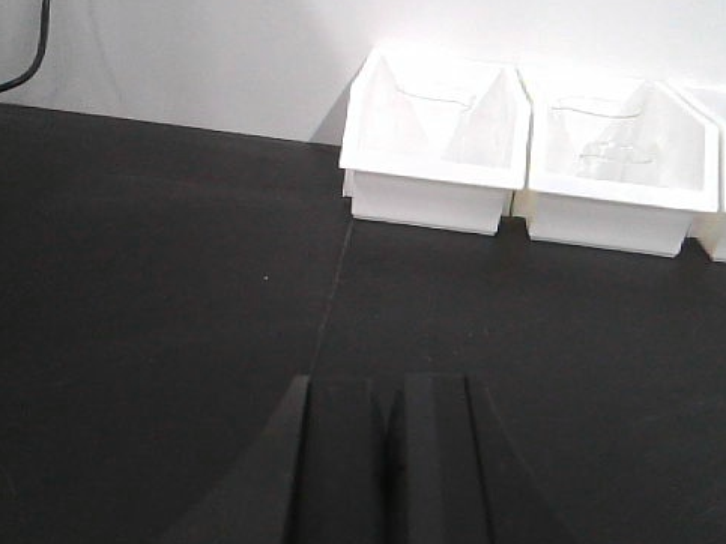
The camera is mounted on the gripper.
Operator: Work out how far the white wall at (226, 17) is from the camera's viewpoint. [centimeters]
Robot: approximately 79.6 centimeters
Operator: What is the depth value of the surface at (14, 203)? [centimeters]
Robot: approximately 62.5 centimeters
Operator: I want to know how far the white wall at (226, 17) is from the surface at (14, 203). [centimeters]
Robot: approximately 31.0 centimeters
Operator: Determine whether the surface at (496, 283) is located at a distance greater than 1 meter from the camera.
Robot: no
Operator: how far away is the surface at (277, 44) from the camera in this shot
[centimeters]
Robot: approximately 80.6 centimeters
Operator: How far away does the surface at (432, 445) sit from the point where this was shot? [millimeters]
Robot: approximately 94 millimeters
